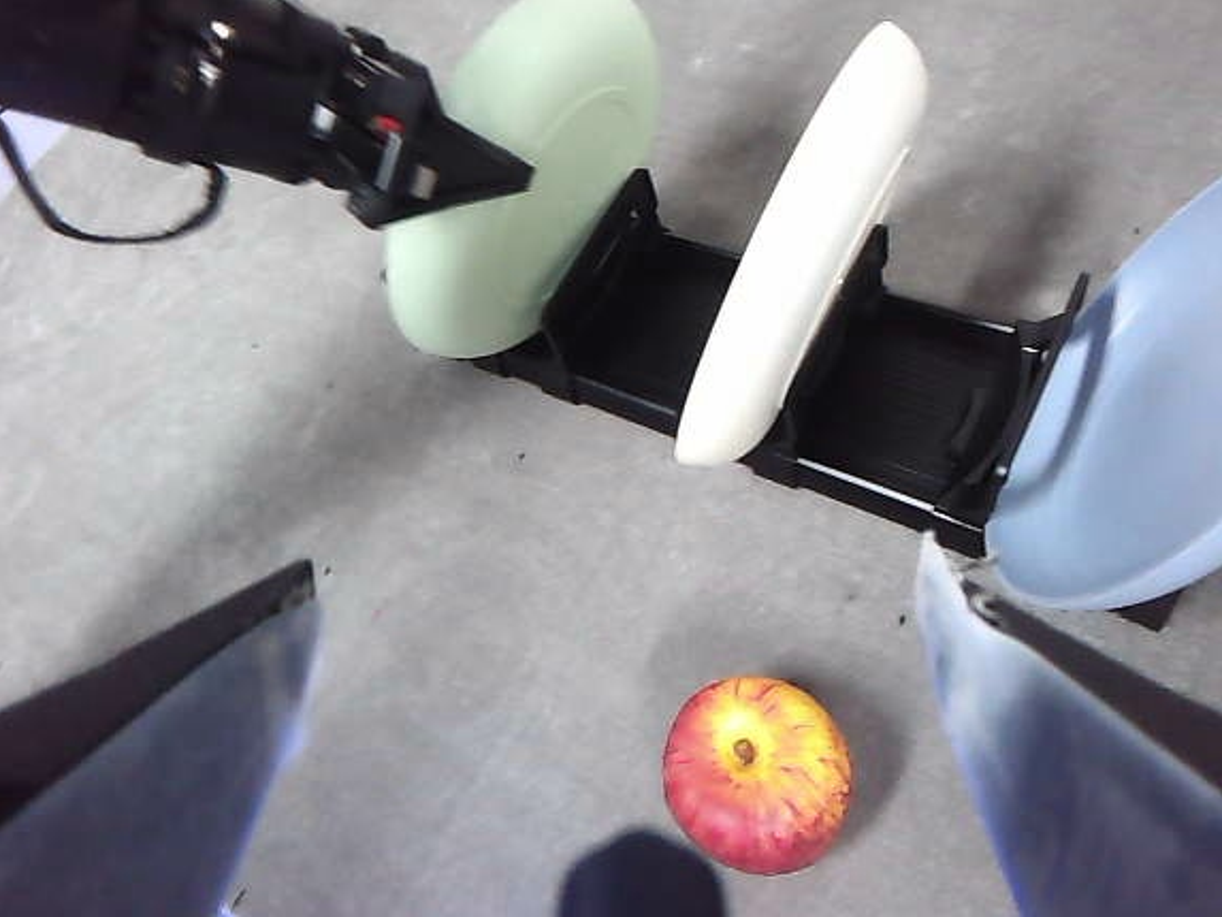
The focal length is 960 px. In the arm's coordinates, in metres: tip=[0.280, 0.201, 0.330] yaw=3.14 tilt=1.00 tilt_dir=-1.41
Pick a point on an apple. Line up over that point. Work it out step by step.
Apple: pixel (760, 758)
Where the gripper would land: (805, 907)
Offset right in the image ≈ -0.008 m
Offset up in the image ≈ 0.043 m
Image right, in the arm's axes = (cos(yaw), sin(yaw)) = (cos(3.14), sin(3.14)) = (-1.000, 0.002)
Image up, in the arm's axes = (-sin(yaw), cos(yaw)) = (-0.002, -1.000)
Move = offset right × image right + offset up × image up = -0.008 × (-1.000, 0.002) + 0.043 × (-0.002, -1.000) = (0.008, -0.043) m
Goal = tip + move = (0.280, 0.201) + (0.008, -0.043) = (0.288, 0.158) m
Distance to move = √(0.008² + (-0.043)²) = 0.044 m
Lined up before moving (within 0.02 m)? 0.044 ≥ 0.02, so no
